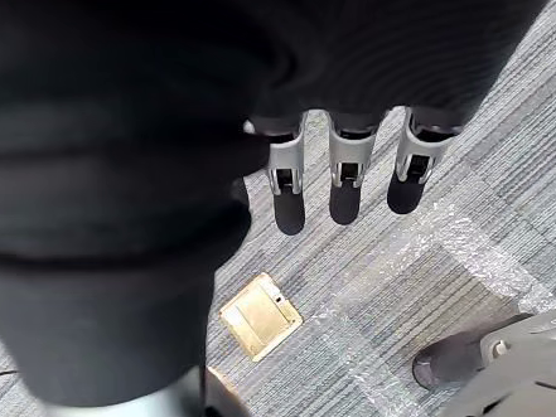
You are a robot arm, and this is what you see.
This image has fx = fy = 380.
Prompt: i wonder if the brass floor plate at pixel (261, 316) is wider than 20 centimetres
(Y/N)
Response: N

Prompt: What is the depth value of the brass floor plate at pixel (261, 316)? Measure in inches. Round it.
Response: 24 inches

